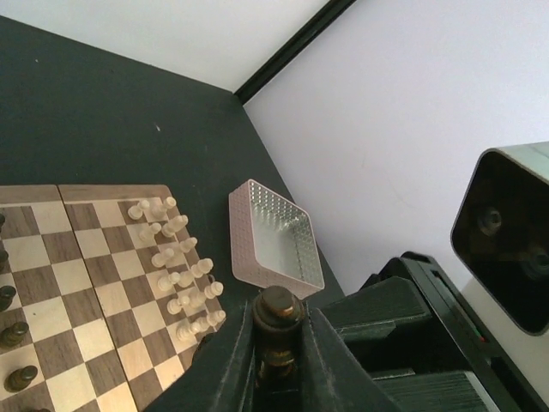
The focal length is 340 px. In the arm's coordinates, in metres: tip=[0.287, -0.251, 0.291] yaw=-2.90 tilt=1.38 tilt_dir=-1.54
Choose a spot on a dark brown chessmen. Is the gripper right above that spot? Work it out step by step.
Dark brown chessmen: at (20, 378)
Where the gripper would land: below the picture
Offset right in the picture ≈ -0.012 m
Offset up in the picture ≈ 0.042 m
Picture right, in the arm's axes = (cos(yaw), sin(yaw)) = (cos(-2.90), sin(-2.90)) = (-0.971, -0.239)
Picture up, in the arm's axes = (-sin(yaw), cos(yaw)) = (0.239, -0.971)
Move = offset right · picture right + offset up · picture up = -0.012 · (-0.971, -0.239) + 0.042 · (0.239, -0.971) = (0.022, -0.038) m
Goal = tip + move = (0.287, -0.251) + (0.022, -0.038) = (0.309, -0.289) m
Distance to move = √(0.022² + (-0.038)²) = 0.044 m
Lined up (within 0.02 m)? 0.044 ≥ 0.02, so no
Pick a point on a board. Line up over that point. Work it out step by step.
Board: at (104, 348)
Where the gripper would land: below the picture
Offset right in the picture ≈ 0.040 m
Offset up in the picture ≈ 0.088 m
Picture right, in the arm's axes = (cos(yaw), sin(yaw)) = (cos(-2.90), sin(-2.90)) = (-0.971, -0.239)
Picture up, in the arm's axes = (-sin(yaw), cos(yaw)) = (0.239, -0.971)
Move = offset right · picture right + offset up · picture up = 0.040 · (-0.971, -0.239) + 0.088 · (0.239, -0.971) = (-0.018, -0.095) m
Goal = tip + move = (0.287, -0.251) + (-0.018, -0.095) = (0.269, -0.346) m
Distance to move = √((-0.018)² + (-0.095)²) = 0.097 m
Lined up before moving (within 0.02 m)? 0.097 ≥ 0.02, so no
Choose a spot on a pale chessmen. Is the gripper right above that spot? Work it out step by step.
Pale chessmen: at (135, 210)
Where the gripper would land: below the picture
Offset right in the picture ≈ 0.010 m
Offset up in the picture ≈ 0.238 m
Picture right, in the arm's axes = (cos(yaw), sin(yaw)) = (cos(-2.90), sin(-2.90)) = (-0.971, -0.239)
Picture up, in the arm's axes = (-sin(yaw), cos(yaw)) = (0.239, -0.971)
Move = offset right · picture right + offset up · picture up = 0.010 · (-0.971, -0.239) + 0.238 · (0.239, -0.971) = (0.047, -0.233) m
Goal = tip + move = (0.287, -0.251) + (0.047, -0.233) = (0.334, -0.484) m
Distance to move = √(0.047² + (-0.233)²) = 0.238 m
Lined up (within 0.02 m)? 0.238 ≥ 0.02, so no
